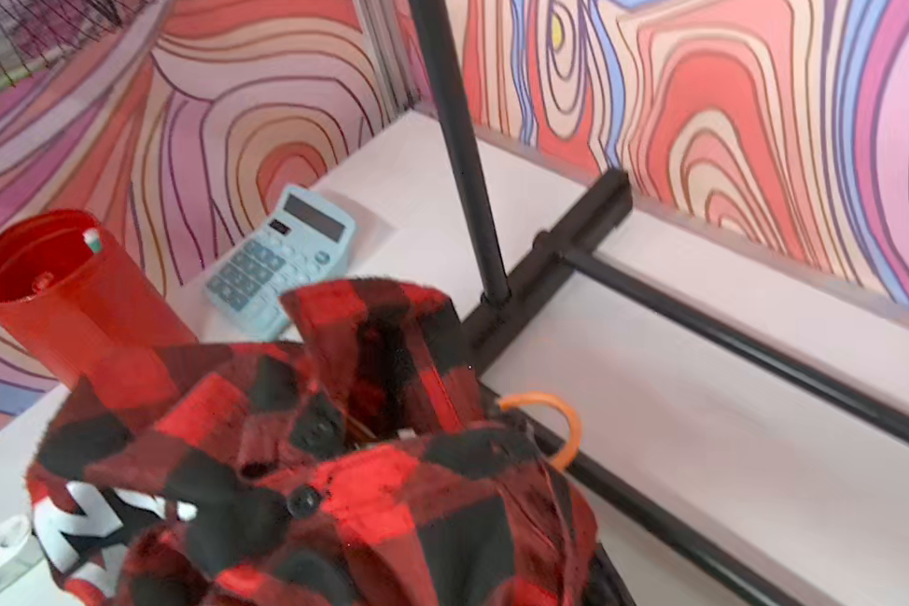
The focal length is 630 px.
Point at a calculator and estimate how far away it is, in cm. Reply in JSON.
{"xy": [299, 250], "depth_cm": 64.8}
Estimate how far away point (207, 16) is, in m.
0.653
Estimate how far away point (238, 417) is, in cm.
30.3
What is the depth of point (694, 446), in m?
0.489
